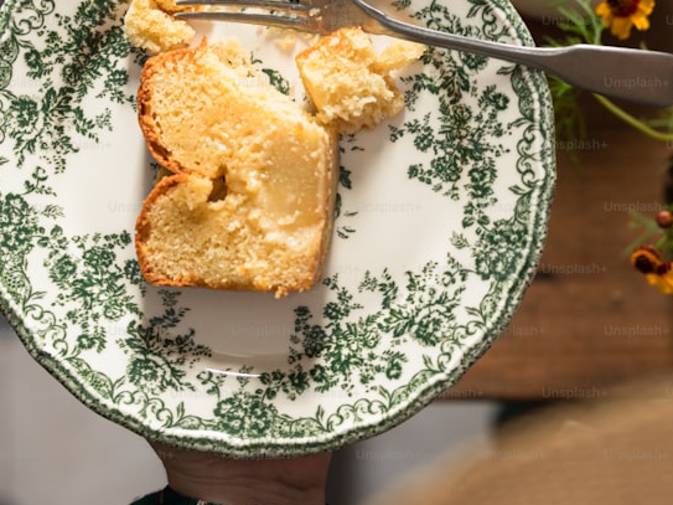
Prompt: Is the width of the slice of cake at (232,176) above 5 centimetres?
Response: Yes.

